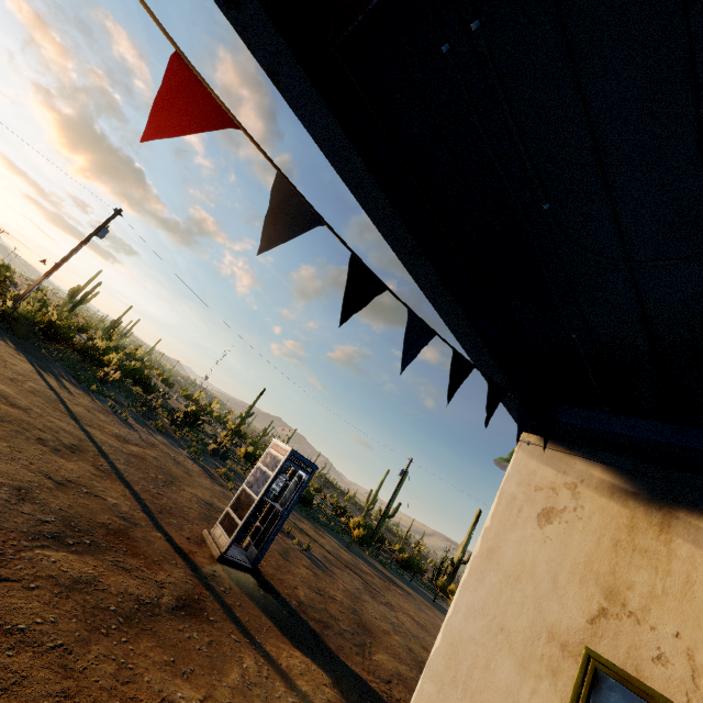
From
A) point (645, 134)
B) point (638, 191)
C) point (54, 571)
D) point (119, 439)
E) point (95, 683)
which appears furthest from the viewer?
point (119, 439)

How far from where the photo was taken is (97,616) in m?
3.89

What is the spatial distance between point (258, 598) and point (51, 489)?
4269 millimetres

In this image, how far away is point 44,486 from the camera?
5.76m

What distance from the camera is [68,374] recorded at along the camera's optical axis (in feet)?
53.9

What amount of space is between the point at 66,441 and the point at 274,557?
6251mm

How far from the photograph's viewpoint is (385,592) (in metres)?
16.4

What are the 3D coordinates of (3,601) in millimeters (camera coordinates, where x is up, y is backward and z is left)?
(-2383, -3352, 3315)

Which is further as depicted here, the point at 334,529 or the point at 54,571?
the point at 334,529

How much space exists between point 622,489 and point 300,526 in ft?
61.1

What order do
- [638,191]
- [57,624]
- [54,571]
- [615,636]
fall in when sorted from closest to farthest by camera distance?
[638,191], [615,636], [57,624], [54,571]

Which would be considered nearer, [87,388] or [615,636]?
[615,636]

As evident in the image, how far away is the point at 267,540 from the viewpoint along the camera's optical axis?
822 cm

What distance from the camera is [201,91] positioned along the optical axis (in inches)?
53.5

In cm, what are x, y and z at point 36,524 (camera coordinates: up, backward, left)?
(-233, -473, 424)

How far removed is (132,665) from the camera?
3.58m

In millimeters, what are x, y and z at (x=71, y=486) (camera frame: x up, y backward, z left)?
(-2464, -6438, 5120)

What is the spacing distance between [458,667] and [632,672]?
1.20 m

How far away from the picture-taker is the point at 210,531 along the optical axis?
29.2 feet

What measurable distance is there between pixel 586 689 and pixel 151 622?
469cm

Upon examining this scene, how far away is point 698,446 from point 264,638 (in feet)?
21.1

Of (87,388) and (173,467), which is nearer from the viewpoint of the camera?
(173,467)

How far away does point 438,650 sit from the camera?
2977 millimetres
